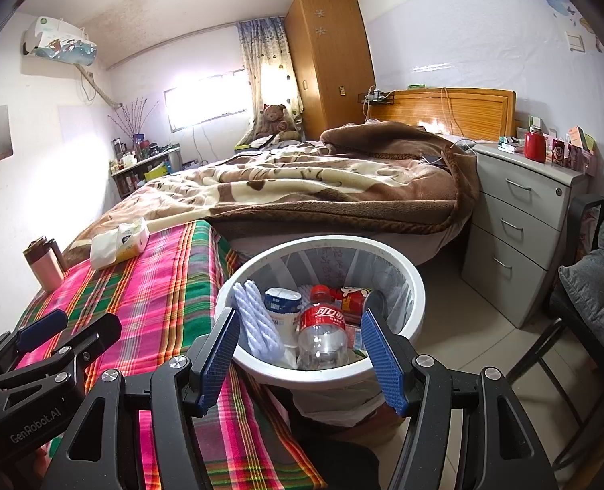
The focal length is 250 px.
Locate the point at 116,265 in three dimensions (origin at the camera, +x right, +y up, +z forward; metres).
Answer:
(-0.394, -0.040, 0.419)

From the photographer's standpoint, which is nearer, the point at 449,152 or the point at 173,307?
the point at 173,307

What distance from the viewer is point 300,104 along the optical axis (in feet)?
7.659

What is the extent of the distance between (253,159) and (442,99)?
4.048 feet

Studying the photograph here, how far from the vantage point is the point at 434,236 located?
2.162 feet

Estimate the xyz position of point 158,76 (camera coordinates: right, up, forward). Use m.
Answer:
(-1.570, 1.889, 1.921)

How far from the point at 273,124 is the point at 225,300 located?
248.6cm

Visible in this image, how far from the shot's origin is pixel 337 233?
24.55 inches

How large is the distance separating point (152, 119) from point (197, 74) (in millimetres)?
699

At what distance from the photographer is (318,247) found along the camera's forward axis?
37.2 cm

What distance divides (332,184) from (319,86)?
1.479 metres

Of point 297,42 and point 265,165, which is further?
point 297,42

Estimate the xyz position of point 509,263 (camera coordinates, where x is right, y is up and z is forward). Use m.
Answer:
(0.710, -0.057, 0.622)

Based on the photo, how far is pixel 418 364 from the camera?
0.227ft

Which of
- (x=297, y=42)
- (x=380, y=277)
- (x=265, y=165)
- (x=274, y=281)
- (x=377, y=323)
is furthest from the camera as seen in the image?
(x=297, y=42)

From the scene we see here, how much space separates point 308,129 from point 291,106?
12.80 inches

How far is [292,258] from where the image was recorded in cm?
37.2

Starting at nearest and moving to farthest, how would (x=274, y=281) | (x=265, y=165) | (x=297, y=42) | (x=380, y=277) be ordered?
(x=380, y=277) → (x=274, y=281) → (x=265, y=165) → (x=297, y=42)

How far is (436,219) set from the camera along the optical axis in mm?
620

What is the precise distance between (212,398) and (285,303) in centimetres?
21.1

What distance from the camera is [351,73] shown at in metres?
1.721

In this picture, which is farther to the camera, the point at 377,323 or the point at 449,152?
the point at 449,152

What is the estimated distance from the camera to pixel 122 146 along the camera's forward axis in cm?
202.5
